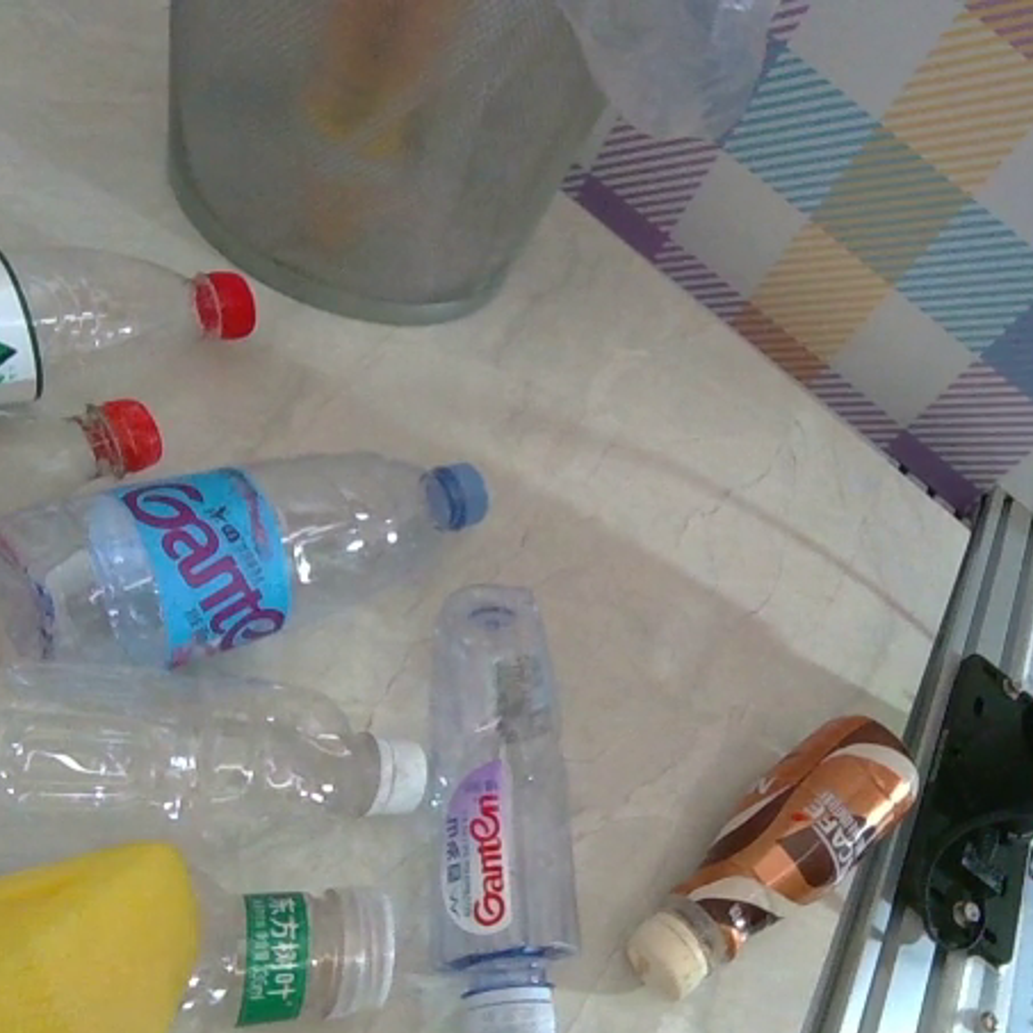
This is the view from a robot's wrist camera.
(1) Which side of the blue-labelled bottle at <163, 571> is the midpoint between the small blue bottle at <507, 888> and the blue-labelled bottle at <163, 571>, left or right? Format: JSON
Solution: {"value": "right"}
(2) Is a rightward sweep from the image centre the one that risks meeting the brown-labelled bottle at <808, 822>? Format: JSON
Solution: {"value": "yes"}
(3) I want a half-size crop that excludes the blue-labelled bottle at <163, 571>. Which half do I discard, right or left? Format: JSON
Solution: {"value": "left"}
(4) If this photo were mirrored horizontally, which would appear on the right, the small blue bottle at <507, 888> or the brown-labelled bottle at <808, 822>? Format: JSON
Solution: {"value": "the small blue bottle"}
